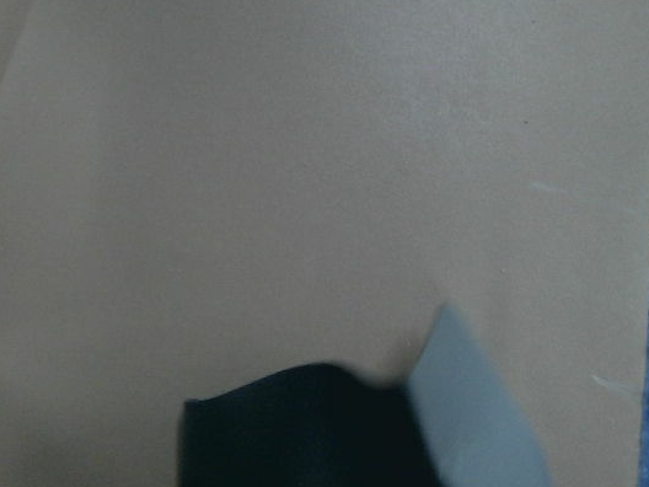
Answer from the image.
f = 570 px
<question>Estimate the camera's range to the spot at (44, 92).
a: 10.9 inches
b: 42.5 inches
c: 27.1 inches
d: 17.2 inches</question>
<answer>a</answer>
<question>What distance is the spot at (569, 105) from the camera at?
a: 5.7 inches
b: 11.0 inches</question>
<answer>b</answer>
<question>What's the spatial distance between the spot at (170, 47) and the spot at (128, 78)?
a: 1.8 inches
b: 3.3 inches
c: 1.0 inches</question>
<answer>c</answer>
